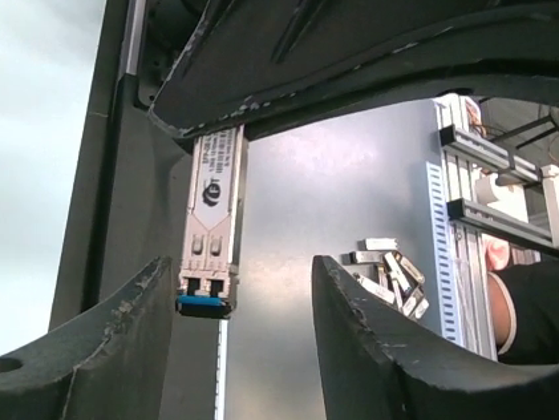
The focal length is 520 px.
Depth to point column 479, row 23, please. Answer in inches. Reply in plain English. Judging by eye, point column 479, row 23 is 4.7in from the camera.
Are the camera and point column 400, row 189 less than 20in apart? No
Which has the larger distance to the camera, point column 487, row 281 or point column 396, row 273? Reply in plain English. Of point column 487, row 281 and point column 396, row 273, the one farther from the camera is point column 487, row 281.
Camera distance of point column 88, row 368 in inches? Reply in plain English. The depth of point column 88, row 368 is 2.8in.
